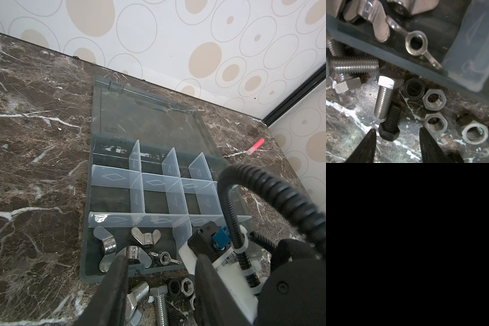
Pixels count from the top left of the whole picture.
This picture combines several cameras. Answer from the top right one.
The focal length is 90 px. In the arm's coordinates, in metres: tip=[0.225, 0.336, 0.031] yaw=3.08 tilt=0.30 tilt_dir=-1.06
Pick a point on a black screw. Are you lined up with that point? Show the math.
Black screw: at (391, 122)
Where the gripper would land: (397, 130)
Error right in the picture ≈ -0.006 m
Error up in the picture ≈ 0.008 m
Picture right, in the arm's axes = (cos(yaw), sin(yaw)) = (cos(3.08), sin(3.08)) = (-0.998, 0.062)
Picture up, in the arm's axes = (-sin(yaw), cos(yaw)) = (-0.062, -0.998)
Move = error right · picture right + error up · picture up = -0.006 · (-0.998, 0.062) + 0.008 · (-0.062, -0.998) = (0.005, -0.008) m
Goal = tip + move = (0.225, 0.336) + (0.005, -0.008) = (0.230, 0.328) m
Length of the move = √(0.005² + (-0.008)²) = 0.009 m
Lined up (within 0.02 m)? 0.009 < 0.02, so yes
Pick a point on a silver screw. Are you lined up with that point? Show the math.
Silver screw: at (385, 98)
Where the gripper would land: (397, 130)
Error right in the picture ≈ -0.013 m
Error up in the picture ≈ 0.033 m
Picture right, in the arm's axes = (cos(yaw), sin(yaw)) = (cos(3.08), sin(3.08)) = (-0.998, 0.062)
Picture up, in the arm's axes = (-sin(yaw), cos(yaw)) = (-0.062, -0.998)
Move = error right · picture right + error up · picture up = -0.013 · (-0.998, 0.062) + 0.033 · (-0.062, -0.998) = (0.011, -0.034) m
Goal = tip + move = (0.225, 0.336) + (0.011, -0.034) = (0.236, 0.302) m
Length of the move = √(0.011² + (-0.034)²) = 0.036 m
Lined up (within 0.02 m)? 0.036 ≥ 0.02, so no
